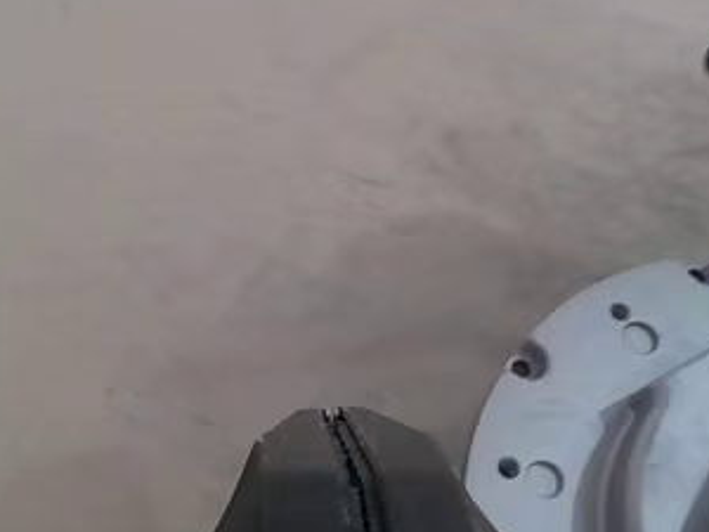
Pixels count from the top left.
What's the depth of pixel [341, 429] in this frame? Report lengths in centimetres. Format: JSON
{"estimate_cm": 8.9}
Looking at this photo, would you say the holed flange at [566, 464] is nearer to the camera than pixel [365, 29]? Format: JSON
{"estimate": true}
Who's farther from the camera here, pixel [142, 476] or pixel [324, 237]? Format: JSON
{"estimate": "pixel [324, 237]"}
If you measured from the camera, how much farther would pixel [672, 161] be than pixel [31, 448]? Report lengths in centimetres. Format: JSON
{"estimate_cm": 11.6}
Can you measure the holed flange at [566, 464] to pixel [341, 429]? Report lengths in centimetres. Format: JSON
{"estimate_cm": 5.5}
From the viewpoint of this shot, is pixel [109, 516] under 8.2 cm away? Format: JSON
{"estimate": false}
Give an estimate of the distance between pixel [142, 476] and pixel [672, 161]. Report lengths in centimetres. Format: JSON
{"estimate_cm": 18.8}
